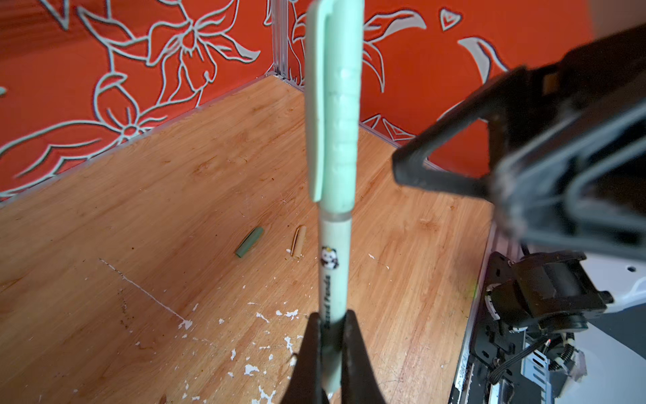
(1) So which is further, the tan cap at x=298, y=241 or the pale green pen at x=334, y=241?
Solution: The more distant is the tan cap.
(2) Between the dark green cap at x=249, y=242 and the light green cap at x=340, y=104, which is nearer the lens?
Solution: The light green cap is closest.
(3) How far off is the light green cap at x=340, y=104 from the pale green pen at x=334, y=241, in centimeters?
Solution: About 4.1 cm apart.
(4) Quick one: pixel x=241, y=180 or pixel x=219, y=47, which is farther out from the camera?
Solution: It's pixel x=219, y=47.
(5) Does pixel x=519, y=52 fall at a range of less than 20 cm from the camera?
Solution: no
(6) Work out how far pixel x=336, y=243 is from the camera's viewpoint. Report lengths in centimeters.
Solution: That's 7.7 cm.
